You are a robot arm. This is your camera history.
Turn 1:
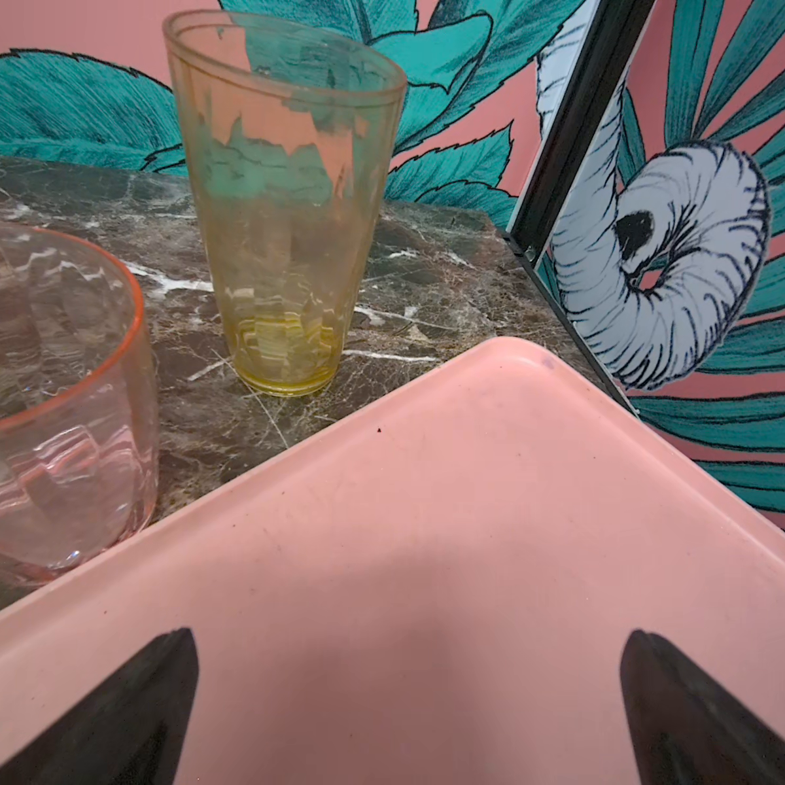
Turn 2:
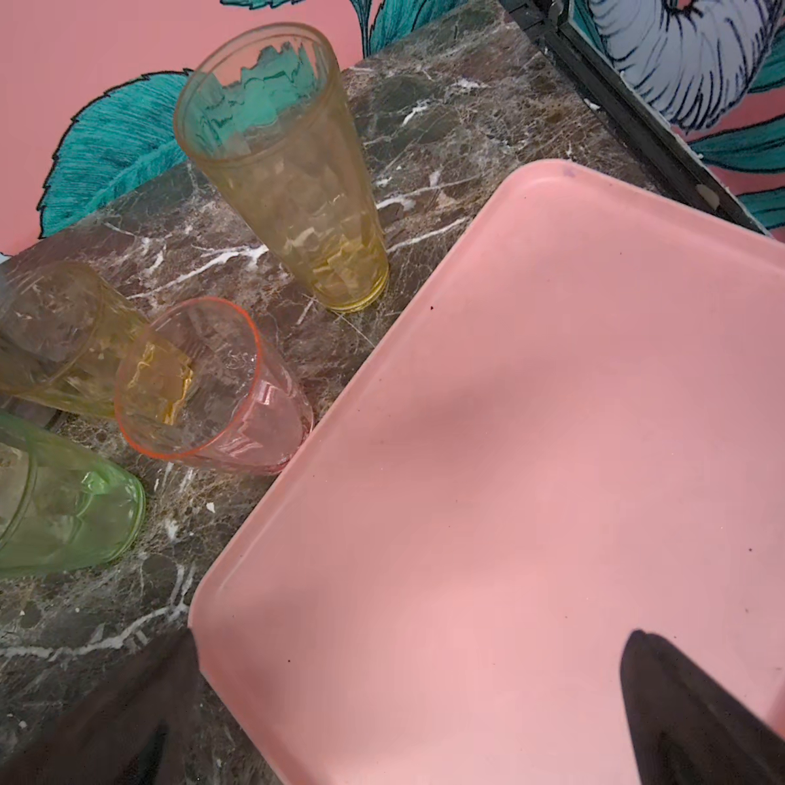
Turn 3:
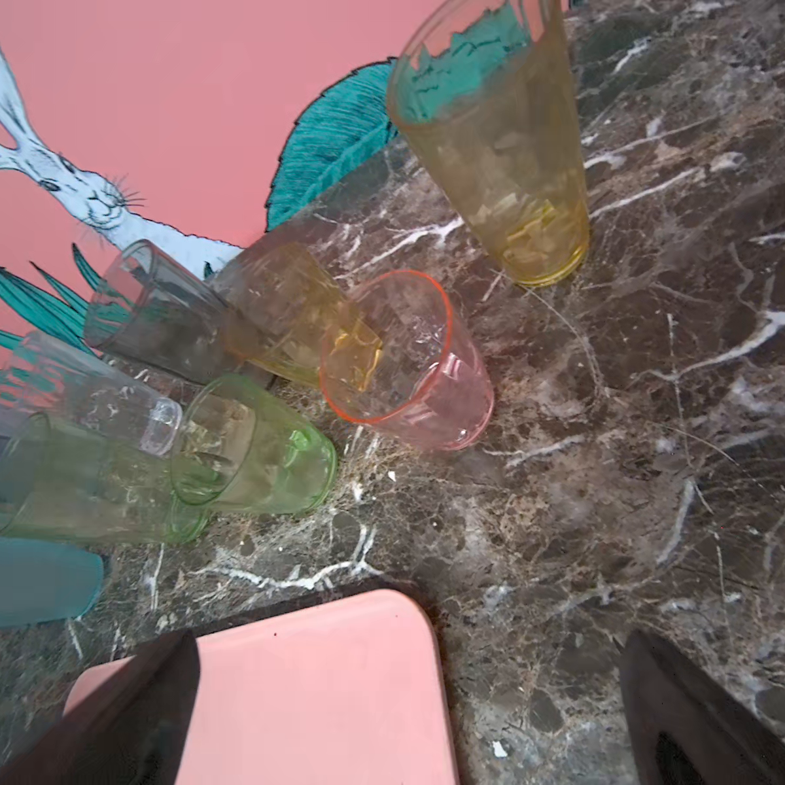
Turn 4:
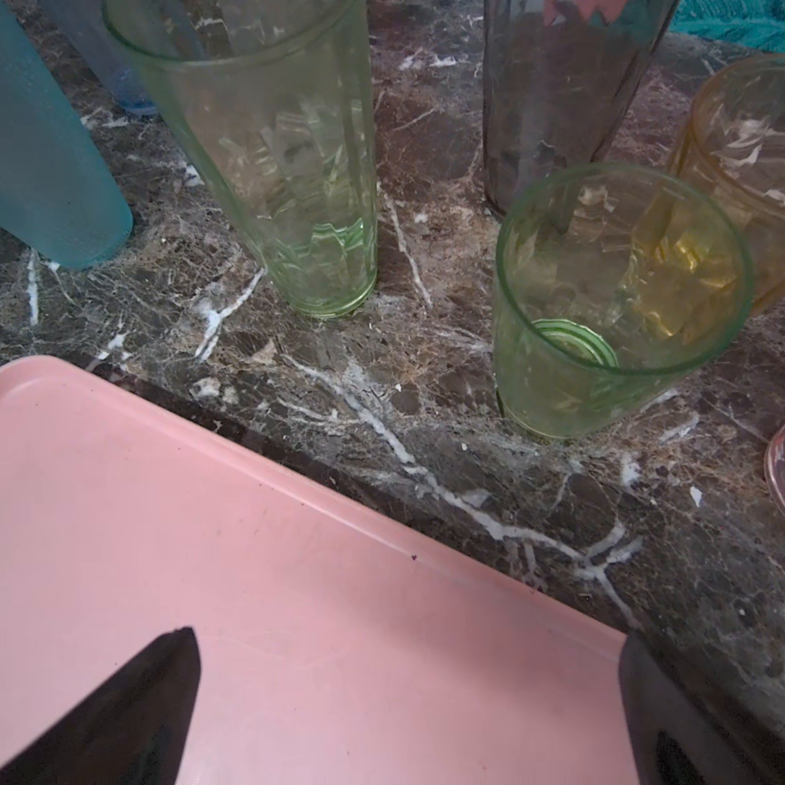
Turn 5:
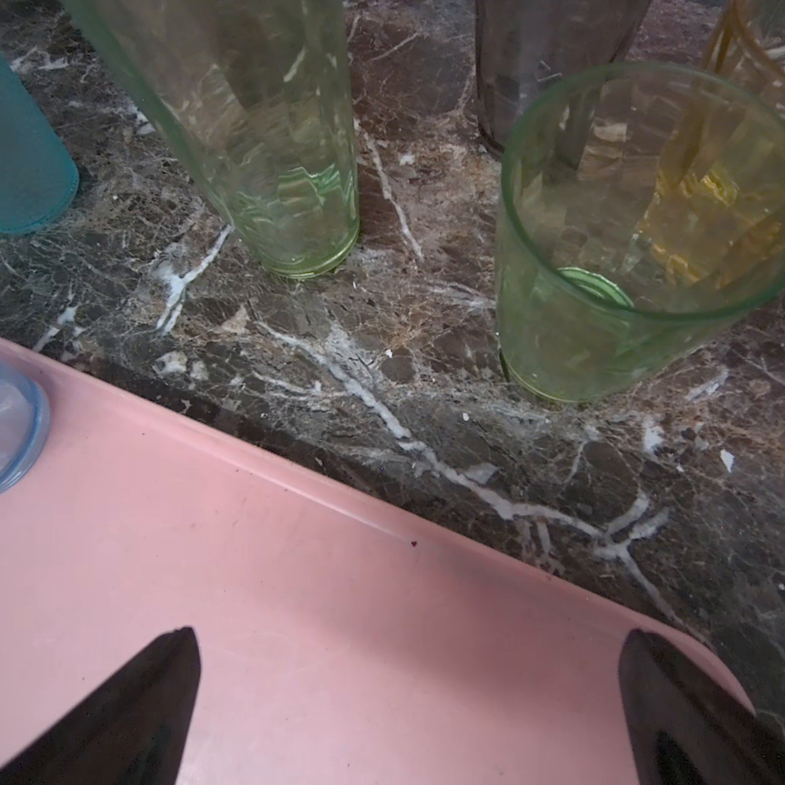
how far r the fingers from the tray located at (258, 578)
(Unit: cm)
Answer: The separation between the fingertips and the tray located at (258, 578) measures 10.6 cm.
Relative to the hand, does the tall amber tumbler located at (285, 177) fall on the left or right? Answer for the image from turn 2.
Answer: Measured against the claw, the tall amber tumbler located at (285, 177) lies left.
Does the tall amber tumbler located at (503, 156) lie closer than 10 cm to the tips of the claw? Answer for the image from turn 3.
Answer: no
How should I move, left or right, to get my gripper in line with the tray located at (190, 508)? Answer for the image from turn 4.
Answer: Relative to my fingers, the tray located at (190, 508) is on my left.
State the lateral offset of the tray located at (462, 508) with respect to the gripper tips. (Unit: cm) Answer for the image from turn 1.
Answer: The left/right gap between the gripper fingers and the tray located at (462, 508) measures 3.0 cm to the right.
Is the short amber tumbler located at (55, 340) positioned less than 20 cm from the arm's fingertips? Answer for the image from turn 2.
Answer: no
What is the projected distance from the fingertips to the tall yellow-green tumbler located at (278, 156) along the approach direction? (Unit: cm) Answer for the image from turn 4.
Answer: In the gripper's forward direction, the gap from the tips to the tall yellow-green tumbler located at (278, 156) measures 11.8 cm.
